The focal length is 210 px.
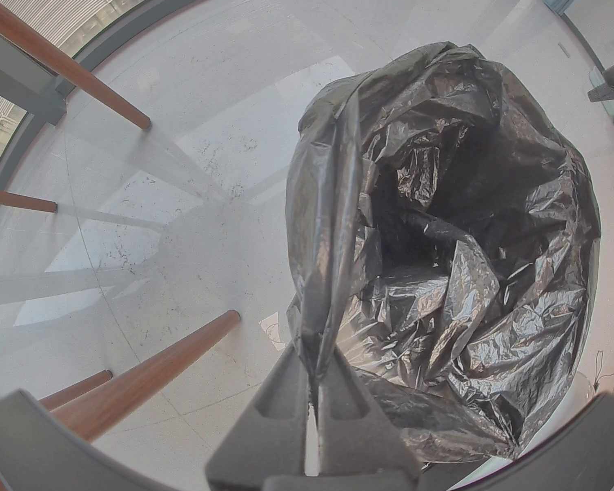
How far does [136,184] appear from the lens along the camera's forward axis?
0.337m

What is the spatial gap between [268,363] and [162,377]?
215 millimetres

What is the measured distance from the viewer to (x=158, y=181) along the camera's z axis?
0.340m

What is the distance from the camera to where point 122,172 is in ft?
1.097

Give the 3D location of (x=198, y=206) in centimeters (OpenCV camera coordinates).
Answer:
(-19.1, -6.6, 34.5)

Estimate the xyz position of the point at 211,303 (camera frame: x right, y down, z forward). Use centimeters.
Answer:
(-16.4, 10.1, 34.6)

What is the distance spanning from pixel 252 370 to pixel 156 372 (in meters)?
0.219

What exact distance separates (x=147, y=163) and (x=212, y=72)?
0.241m

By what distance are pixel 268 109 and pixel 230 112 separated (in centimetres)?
7.4

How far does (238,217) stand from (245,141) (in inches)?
5.52

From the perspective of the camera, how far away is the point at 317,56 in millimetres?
360

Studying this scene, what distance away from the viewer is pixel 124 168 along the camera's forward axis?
33.5 centimetres

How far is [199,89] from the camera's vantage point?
13.55 inches

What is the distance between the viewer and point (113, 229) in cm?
33.4

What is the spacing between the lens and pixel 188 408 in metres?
0.340

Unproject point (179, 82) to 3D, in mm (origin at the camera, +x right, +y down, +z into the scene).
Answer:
(-281, -352, 341)

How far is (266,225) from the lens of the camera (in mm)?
352

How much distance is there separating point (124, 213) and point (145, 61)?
15.84 inches
